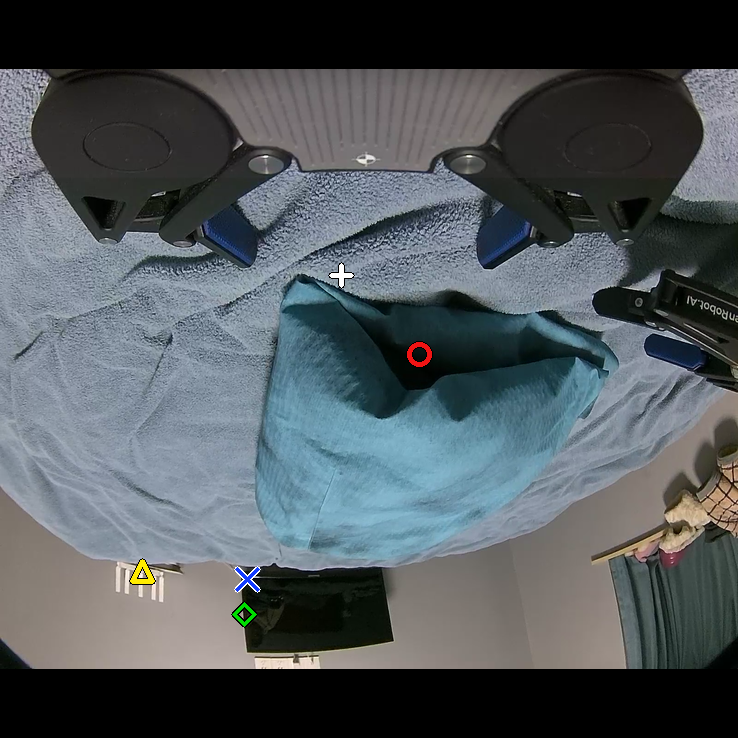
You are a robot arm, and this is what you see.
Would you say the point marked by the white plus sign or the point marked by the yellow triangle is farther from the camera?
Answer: The point marked by the yellow triangle lies farther out.
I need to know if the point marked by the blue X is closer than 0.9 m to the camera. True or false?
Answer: false
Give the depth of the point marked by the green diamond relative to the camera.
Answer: About 1.406 m from the camera.
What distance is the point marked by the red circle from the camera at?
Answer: I'd estimate 0.201 m.
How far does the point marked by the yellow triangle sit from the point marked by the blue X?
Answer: That's roughly 0.647 m.
